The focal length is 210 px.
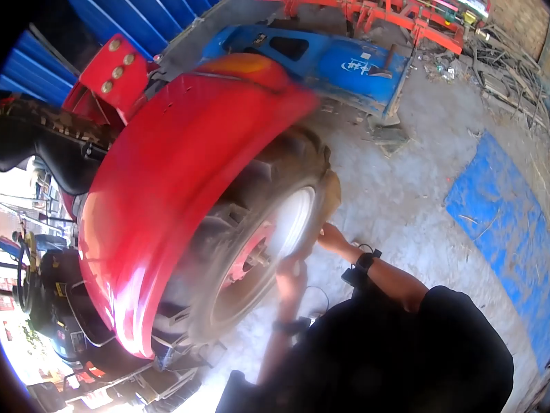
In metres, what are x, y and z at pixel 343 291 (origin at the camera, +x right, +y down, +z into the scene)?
(0.488, 0.622, 1.404)

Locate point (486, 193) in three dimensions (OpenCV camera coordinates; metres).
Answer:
(1.826, -0.116, 1.138)

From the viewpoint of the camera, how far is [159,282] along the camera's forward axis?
0.312 m

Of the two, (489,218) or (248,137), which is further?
(489,218)

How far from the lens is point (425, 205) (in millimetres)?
1294

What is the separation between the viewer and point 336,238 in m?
0.544

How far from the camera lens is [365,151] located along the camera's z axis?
151.1 centimetres

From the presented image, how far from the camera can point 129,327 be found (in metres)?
0.321

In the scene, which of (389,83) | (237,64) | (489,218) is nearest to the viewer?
(237,64)

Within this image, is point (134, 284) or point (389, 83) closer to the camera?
point (134, 284)

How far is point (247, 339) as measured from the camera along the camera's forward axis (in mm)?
1483

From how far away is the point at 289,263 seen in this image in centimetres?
49.8

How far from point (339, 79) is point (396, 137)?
0.630 m

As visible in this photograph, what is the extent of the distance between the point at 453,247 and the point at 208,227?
5.650ft

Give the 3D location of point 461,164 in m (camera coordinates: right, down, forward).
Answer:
(1.589, -0.366, 1.259)

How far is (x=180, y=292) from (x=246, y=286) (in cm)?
74.6

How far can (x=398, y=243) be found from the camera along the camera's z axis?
130.3 cm

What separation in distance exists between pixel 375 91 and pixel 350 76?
184 millimetres

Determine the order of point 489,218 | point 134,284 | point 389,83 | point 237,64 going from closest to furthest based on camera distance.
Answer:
1. point 134,284
2. point 237,64
3. point 389,83
4. point 489,218

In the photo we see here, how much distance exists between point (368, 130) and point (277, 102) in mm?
1371

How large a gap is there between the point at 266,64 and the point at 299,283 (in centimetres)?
53.0

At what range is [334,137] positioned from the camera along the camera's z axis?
63.80 inches
